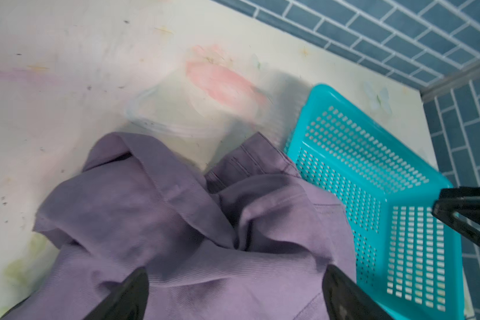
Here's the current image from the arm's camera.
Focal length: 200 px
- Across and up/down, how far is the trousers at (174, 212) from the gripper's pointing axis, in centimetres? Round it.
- left 7 cm and down 6 cm
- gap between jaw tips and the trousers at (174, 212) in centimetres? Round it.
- 14 cm
